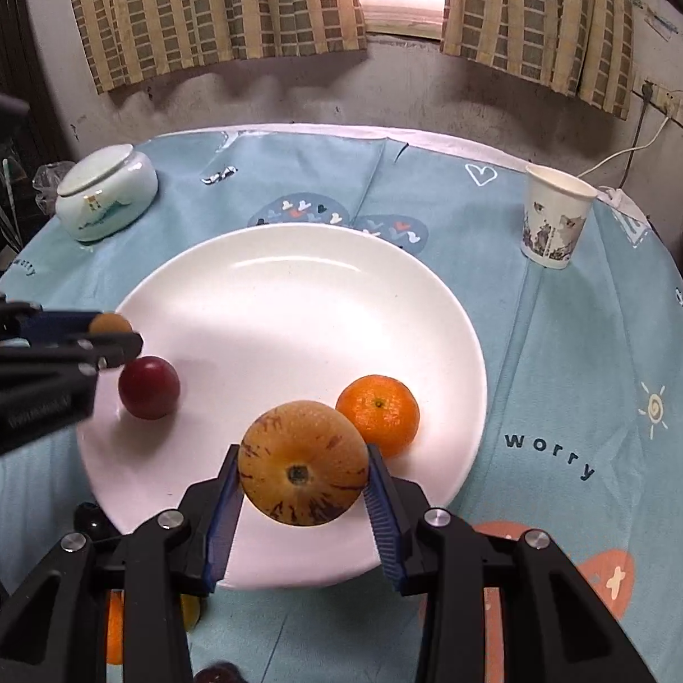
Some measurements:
<question>Width across the speckled tan fruit seen at <302, 454>, please.
1. 7.1 cm
2. 3.8 cm</question>
<answer>2.</answer>
<question>Of the white plate seen at <261, 317> and the orange seen at <380, 406>, which is a longer way from the camera?
1. the white plate
2. the orange</question>
<answer>1.</answer>
